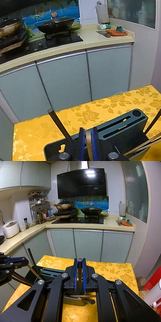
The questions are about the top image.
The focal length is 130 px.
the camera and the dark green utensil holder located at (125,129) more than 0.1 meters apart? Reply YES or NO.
YES.
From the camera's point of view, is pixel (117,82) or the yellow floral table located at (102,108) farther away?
Pixel (117,82).
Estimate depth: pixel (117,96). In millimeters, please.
522 millimeters.
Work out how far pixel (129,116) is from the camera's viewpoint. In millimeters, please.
234 millimeters.
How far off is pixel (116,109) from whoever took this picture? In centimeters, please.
46.5 centimeters.
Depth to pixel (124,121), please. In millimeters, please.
226 millimeters.
